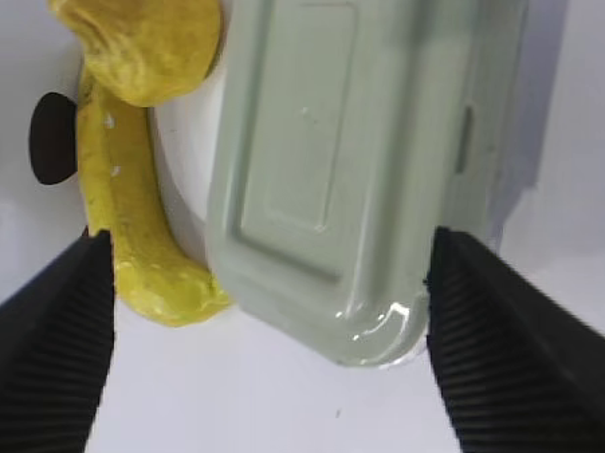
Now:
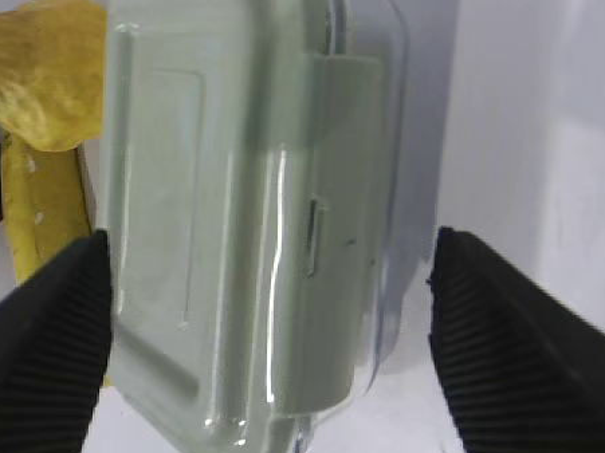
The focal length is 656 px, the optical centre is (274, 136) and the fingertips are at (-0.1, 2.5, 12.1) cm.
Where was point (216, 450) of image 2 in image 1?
[352, 334]
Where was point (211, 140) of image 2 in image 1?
[366, 59]
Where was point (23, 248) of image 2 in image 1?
[100, 198]
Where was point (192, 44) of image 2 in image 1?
out of view
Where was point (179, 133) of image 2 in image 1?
[327, 57]
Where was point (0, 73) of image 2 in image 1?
[111, 24]
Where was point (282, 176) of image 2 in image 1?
[443, 84]
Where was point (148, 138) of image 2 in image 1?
[290, 65]
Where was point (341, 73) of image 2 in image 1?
out of view
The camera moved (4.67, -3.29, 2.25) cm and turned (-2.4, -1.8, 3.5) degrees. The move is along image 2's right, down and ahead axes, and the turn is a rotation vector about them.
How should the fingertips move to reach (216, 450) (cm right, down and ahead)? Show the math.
In image 1: (352, 334)
Lens distortion: small
With the camera's turn undone = (352, 334) rotated by (2.4, 1.8, -3.5) degrees = (383, 300)
Shift in x = 383 - 216 = 167 px
Pixels from centre = 383 - 274 = 109 px
Depth = (focal length * move right - pixels from centre * move ahead) / shift = (656 * 4.67 - 109 * 2.25) / 167 = (3063.52 - 245.25) / 167 = 2818.27 / 167 = 16.9 cm
Right of the camera = (x - centre x) * depth / focal length = (216 - 274) * 16.9 / 656 = -1.5 cm
Down from the camera = (y - centre y) * depth / focal length = (450 - 136) * 16.9 / 656 = 8.1 cm
From the fingertips = (right, down, depth) - fingertips = (-1.5, 8.1, 16.9) - (-0.1, 2.5, 12.1) = (-1.4, 5.6, 4.8) cm
Between the fingers? no
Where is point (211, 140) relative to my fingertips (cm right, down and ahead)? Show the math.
In image 1: (366, 59)
Lens distortion: small
With the camera's turn undone = (366, 59) rotated by (2.4, 1.8, -3.5) degrees = (382, 24)
Shift in x = 382 - 211 = 171 px
Pixels from centre = 382 - 274 = 108 px
Depth = (focal length * move right - pixels from centre * move ahead) / shift = (656 * 4.67 - 108 * 2.25) / 171 = (3063.52 - 243) / 171 = 2820.52 / 171 = 16.5 cm
Right of the camera = (x - centre x) * depth / focal length = (211 - 274) * 16.5 / 656 = -1.6 cm
Down from the camera = (y - centre y) * depth / focal length = (140 - 136) * 16.5 / 656 = 0.1 cm
From the fingertips = (right, down, depth) - fingertips = (-1.6, 0.1, 16.5) - (-0.1, 2.5, 12.1) = (-1.5, -2.4, 4.4) cm
Between the fingers? no
